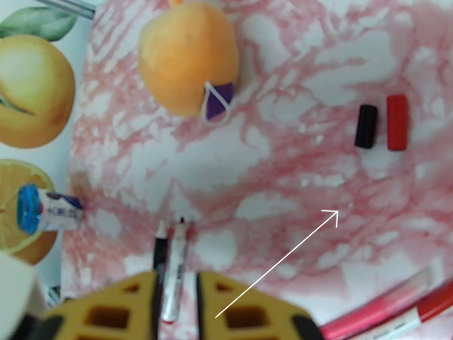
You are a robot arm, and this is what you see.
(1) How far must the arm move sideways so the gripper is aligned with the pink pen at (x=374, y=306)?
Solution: right: 133 mm
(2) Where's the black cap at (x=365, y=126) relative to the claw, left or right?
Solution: right
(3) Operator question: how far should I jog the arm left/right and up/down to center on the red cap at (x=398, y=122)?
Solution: right: 146 mm, then up: 10 mm
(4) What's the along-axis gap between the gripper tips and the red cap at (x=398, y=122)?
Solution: 101 mm
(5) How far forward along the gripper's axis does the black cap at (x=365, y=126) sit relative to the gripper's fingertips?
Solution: 118 mm
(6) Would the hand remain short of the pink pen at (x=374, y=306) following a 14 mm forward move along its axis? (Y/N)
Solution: Y
